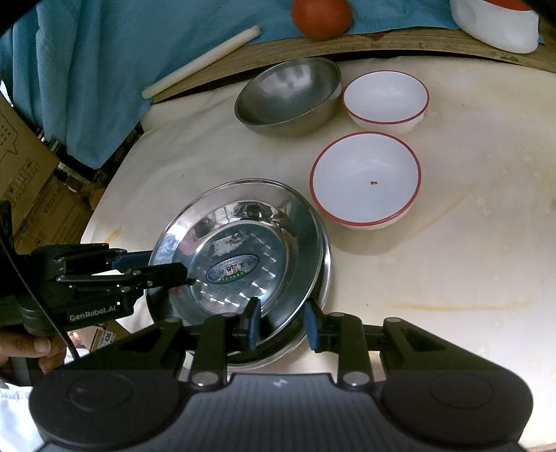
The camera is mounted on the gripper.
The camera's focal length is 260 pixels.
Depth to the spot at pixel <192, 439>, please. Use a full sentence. The spot at pixel <192, 439> is at a depth of 0.036 meters.
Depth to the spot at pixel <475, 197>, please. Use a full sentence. The spot at pixel <475, 197> is at a depth of 0.171 meters.
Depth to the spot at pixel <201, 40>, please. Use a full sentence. The spot at pixel <201, 40> is at a depth of 0.309 meters.
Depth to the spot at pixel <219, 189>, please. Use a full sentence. The spot at pixel <219, 189> is at a depth of 0.204 meters.
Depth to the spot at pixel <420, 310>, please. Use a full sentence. The spot at pixel <420, 310> is at a depth of 0.162 meters.
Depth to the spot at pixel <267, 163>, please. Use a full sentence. The spot at pixel <267, 163> is at a depth of 0.278 meters.
